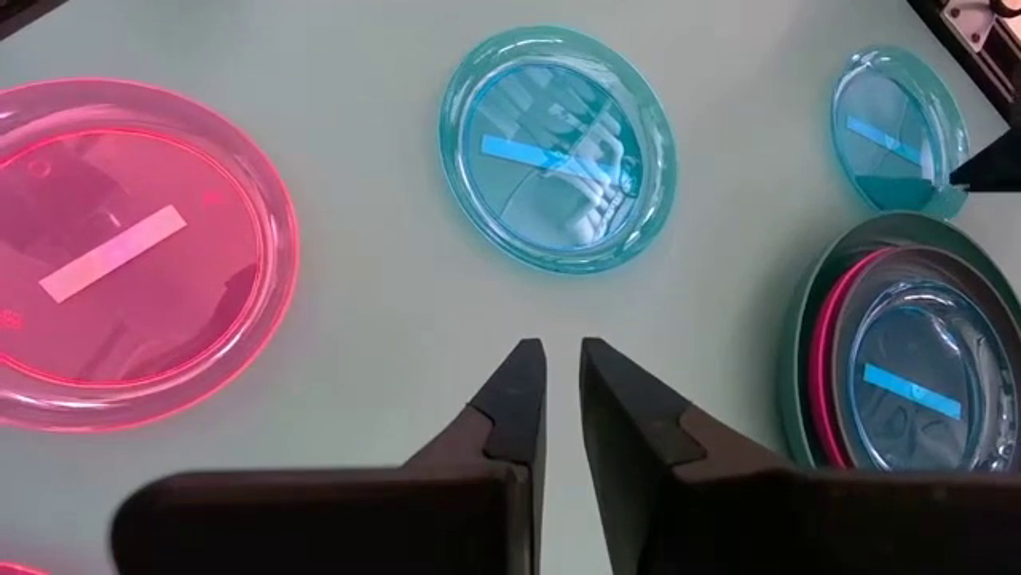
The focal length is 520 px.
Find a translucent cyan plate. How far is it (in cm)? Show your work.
Location: (559, 152)
Edges: (466, 58), (648, 241)
Size in pixels = √((648 − 466)² + (241 − 58)²) = 258 px
True size ≈ 16.6 cm
Depth = focal length × true size ÷ size in pixels = 520 × 16.6 ÷ 258 = 33.5 cm
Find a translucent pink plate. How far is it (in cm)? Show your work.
Location: (150, 224)
Edges: (149, 87), (149, 420)
Size in pixels = 420 − 87 = 333 px
True size ≈ 16.5 cm
Depth = focal length × true size ÷ size in pixels = 520 × 16.5 ÷ 333 = 25.8 cm
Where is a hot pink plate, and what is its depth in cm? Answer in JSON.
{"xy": [823, 422], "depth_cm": 32.6}
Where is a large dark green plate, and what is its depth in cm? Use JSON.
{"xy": [898, 229], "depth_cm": 37.6}
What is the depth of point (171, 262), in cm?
25.6
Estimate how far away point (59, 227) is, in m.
0.243
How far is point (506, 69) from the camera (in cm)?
33.4
